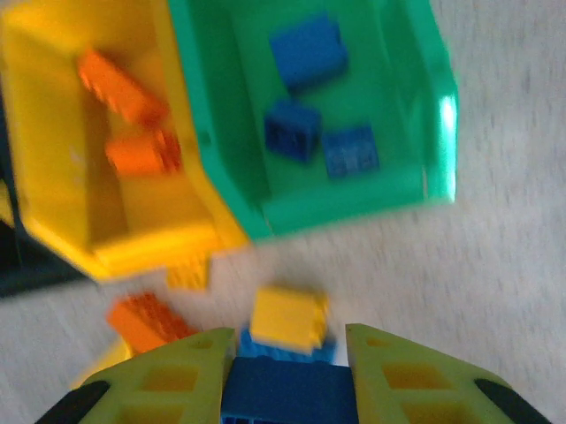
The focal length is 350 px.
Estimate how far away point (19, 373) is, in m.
0.31
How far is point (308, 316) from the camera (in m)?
0.21
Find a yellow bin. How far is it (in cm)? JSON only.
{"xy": [115, 227], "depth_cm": 25.9}
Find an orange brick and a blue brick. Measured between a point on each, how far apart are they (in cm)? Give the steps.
Orange brick: pixel (144, 321), depth ≈ 23.8 cm
Blue brick: pixel (309, 50), depth ≈ 20.5 cm
Difference across the image ≈ 20.5 cm
Depth difference = 23.8 - 20.5 = 3.3 cm
Distance = √(difference across the image² + depth difference²) = √(20.5² + 3.3²) = 20.8 cm
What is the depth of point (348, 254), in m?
0.23
